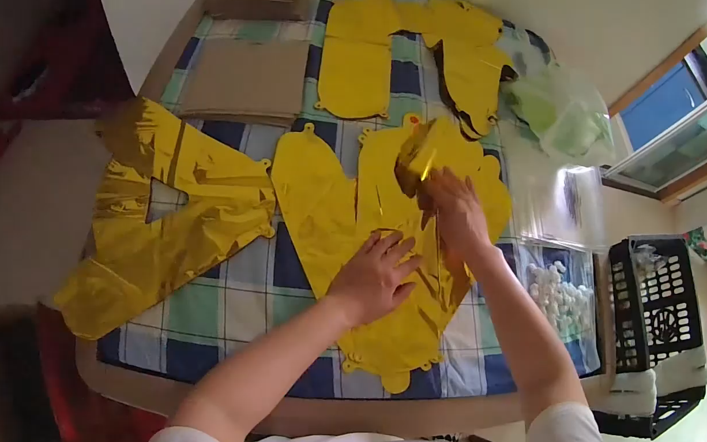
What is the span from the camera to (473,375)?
455mm

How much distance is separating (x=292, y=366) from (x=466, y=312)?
269mm

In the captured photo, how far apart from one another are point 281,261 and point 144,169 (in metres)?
0.260

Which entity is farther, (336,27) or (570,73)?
(336,27)

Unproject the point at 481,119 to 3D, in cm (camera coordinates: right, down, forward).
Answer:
(23.6, -19.2, 61.6)

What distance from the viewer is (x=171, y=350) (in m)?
0.394

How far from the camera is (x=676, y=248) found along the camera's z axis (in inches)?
24.01

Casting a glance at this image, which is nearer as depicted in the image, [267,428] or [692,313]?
[267,428]

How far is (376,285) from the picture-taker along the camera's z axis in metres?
0.434

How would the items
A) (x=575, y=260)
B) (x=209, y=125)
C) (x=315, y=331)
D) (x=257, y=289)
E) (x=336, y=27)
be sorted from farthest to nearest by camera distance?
(x=336, y=27) > (x=575, y=260) > (x=209, y=125) > (x=257, y=289) > (x=315, y=331)

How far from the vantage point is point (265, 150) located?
0.511 meters

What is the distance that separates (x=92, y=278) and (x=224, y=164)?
25.6cm

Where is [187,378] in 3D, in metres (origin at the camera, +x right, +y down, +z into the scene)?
(-0.217, 0.197, 0.385)

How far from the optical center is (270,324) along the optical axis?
1.438 ft

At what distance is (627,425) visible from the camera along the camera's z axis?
45.5 cm

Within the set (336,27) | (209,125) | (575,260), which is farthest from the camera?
(336,27)

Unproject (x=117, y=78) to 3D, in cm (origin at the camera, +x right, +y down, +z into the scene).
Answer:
(-78.8, -45.9, 90.5)

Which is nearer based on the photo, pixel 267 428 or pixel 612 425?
pixel 267 428

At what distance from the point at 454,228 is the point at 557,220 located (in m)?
0.249

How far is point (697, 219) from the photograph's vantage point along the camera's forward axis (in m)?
1.583

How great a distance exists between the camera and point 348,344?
448 mm

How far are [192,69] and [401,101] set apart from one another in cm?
37.9

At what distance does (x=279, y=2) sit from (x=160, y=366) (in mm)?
668
